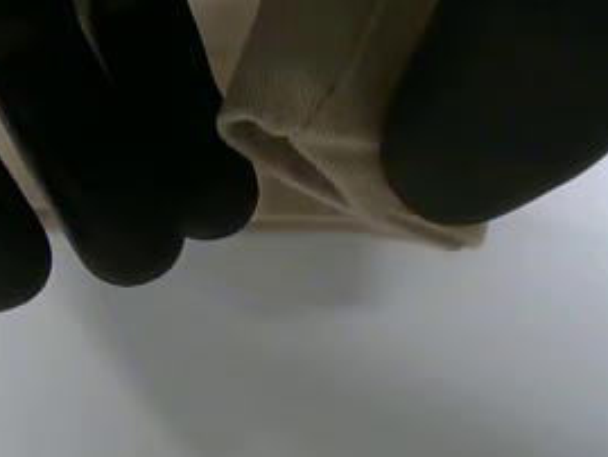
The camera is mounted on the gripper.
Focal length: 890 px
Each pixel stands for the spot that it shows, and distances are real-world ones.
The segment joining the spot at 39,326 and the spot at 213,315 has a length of 4.3 cm.
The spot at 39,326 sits 21.0 cm from the camera.
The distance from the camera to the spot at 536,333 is 19.8 cm.
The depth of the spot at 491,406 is 19.4 cm.
